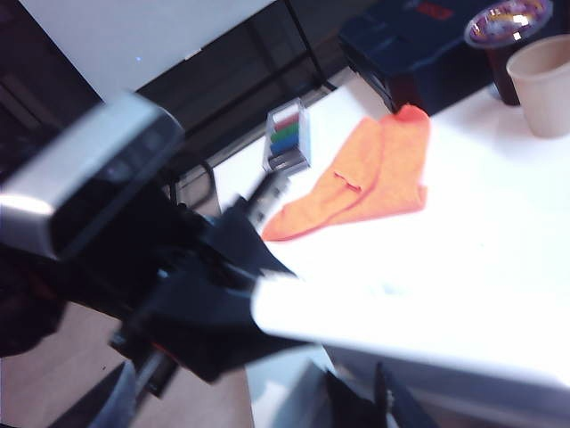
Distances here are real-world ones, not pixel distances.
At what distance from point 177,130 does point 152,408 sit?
1632 mm

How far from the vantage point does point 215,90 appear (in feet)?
8.755

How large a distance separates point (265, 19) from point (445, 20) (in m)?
2.096

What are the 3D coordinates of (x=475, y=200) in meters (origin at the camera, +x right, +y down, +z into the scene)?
(0.213, -0.014, 0.469)

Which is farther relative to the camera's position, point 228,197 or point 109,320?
point 109,320

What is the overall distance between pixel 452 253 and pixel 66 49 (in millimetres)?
2495

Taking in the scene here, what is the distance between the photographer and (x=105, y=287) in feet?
0.645

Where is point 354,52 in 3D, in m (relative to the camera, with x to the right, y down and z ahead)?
(0.123, -0.308, 0.781)

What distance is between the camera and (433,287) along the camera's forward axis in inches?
16.28

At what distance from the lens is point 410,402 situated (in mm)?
83

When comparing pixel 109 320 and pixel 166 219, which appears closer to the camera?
pixel 166 219

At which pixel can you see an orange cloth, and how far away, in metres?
(365,178), 0.575 metres

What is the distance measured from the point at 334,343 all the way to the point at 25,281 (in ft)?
0.680

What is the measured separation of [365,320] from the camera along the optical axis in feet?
0.380

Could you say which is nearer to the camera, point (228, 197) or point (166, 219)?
point (166, 219)

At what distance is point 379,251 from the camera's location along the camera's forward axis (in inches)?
19.13

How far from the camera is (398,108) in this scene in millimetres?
645

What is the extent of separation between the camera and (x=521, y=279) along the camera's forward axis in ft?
1.226
